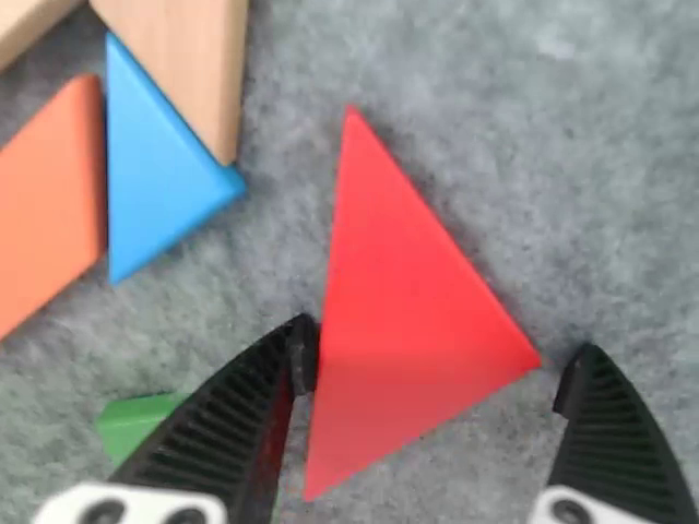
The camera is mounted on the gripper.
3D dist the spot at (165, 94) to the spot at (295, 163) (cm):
2.9
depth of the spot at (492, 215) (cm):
11.0
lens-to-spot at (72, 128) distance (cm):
10.2
